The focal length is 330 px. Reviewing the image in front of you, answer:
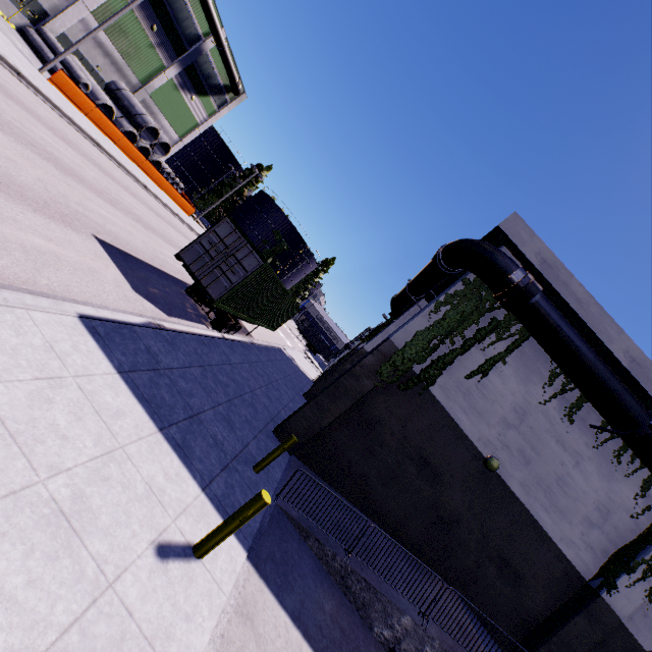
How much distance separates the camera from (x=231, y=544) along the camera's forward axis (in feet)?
16.9

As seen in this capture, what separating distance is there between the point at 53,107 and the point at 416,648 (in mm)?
26135

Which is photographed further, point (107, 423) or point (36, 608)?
point (107, 423)

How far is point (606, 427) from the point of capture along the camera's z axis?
1080 centimetres

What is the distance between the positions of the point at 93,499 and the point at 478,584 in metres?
12.0

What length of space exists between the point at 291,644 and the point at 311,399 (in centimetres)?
633

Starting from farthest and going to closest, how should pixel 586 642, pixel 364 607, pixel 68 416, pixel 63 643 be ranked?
pixel 586 642 → pixel 364 607 → pixel 68 416 → pixel 63 643

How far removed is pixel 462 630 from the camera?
8.42 meters

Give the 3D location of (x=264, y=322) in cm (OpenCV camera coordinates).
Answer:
(-346, -20, 1830)

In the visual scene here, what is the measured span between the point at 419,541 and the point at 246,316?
10.9 metres

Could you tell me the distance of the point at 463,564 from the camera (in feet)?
34.7

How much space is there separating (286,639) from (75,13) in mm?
39306

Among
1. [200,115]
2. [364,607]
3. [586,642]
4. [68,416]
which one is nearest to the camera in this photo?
[68,416]

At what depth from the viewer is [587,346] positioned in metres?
9.55

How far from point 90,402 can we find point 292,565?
15.7 ft

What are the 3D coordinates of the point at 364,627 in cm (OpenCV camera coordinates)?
(83, 655, 710)

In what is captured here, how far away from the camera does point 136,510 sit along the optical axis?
4.05m

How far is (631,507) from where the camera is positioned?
1059 centimetres

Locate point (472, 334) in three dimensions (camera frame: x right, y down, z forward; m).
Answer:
(5.04, 0.30, 11.24)

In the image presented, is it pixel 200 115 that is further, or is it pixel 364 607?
pixel 200 115

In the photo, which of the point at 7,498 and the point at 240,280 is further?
the point at 240,280

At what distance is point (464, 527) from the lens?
35.0 feet

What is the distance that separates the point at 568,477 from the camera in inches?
422
